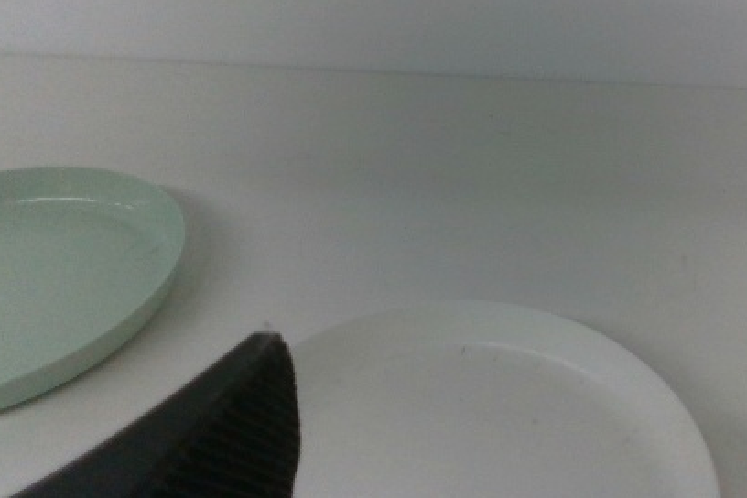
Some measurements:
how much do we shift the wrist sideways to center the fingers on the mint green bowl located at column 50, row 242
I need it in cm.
24.0 cm to the left

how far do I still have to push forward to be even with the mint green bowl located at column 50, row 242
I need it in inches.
around 11.3 in

